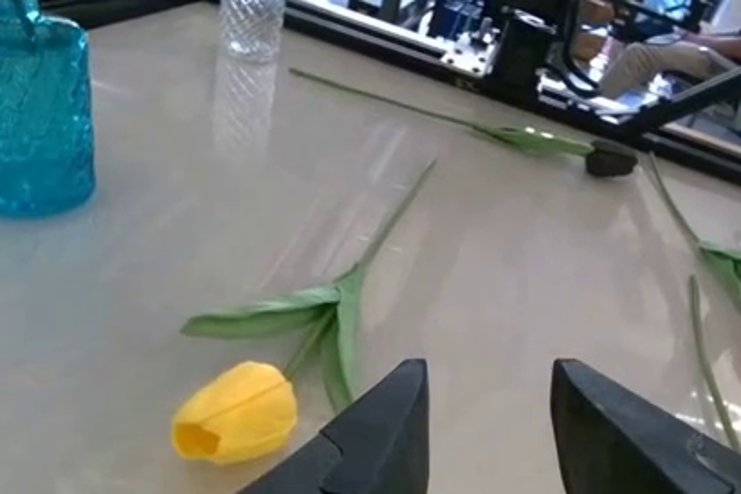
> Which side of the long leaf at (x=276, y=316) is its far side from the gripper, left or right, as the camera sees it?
left
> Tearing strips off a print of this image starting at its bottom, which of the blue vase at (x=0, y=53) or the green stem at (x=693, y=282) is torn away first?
the green stem
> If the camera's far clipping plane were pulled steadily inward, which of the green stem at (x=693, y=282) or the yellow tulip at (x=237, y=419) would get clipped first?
the green stem
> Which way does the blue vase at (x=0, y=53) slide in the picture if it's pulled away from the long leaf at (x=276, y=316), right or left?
left
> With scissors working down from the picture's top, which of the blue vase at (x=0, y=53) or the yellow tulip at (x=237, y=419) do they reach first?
the blue vase
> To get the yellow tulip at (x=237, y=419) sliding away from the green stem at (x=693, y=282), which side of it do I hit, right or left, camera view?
right
